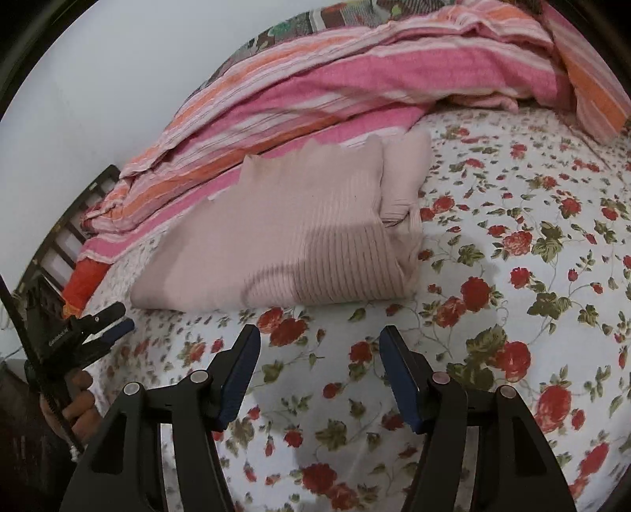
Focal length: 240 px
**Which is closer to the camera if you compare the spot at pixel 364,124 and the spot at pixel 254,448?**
The spot at pixel 254,448

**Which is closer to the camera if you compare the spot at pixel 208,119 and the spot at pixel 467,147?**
The spot at pixel 467,147

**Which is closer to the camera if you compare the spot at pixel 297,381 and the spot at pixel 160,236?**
The spot at pixel 297,381

